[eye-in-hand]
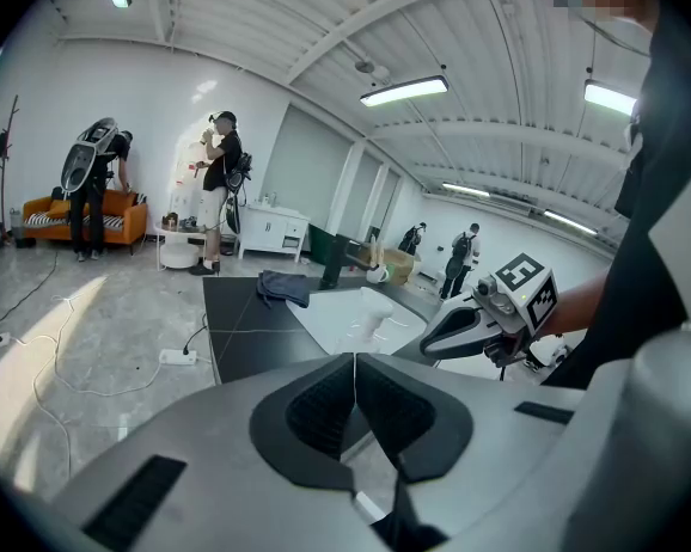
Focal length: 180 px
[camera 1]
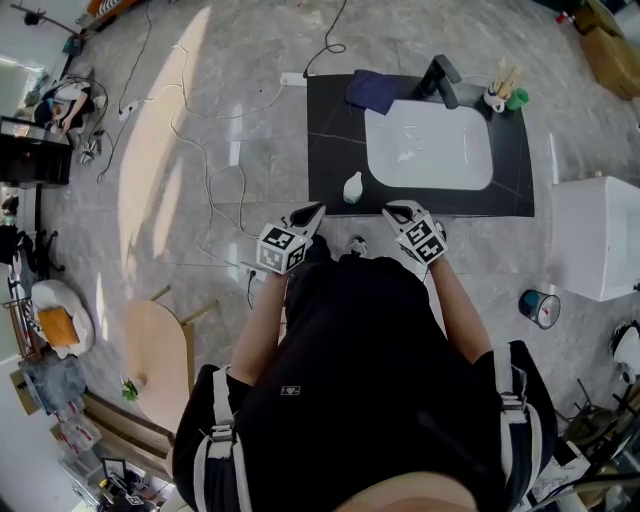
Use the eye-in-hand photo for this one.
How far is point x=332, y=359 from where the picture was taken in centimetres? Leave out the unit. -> 10
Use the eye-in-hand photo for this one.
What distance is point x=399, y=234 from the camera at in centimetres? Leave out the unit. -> 493
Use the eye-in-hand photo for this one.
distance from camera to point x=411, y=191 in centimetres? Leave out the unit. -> 453
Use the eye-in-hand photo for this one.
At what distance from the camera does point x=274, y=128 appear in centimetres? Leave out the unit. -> 223
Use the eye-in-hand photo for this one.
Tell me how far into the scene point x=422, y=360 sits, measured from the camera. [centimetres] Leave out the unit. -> 39
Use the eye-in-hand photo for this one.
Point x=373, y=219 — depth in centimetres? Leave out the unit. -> 453
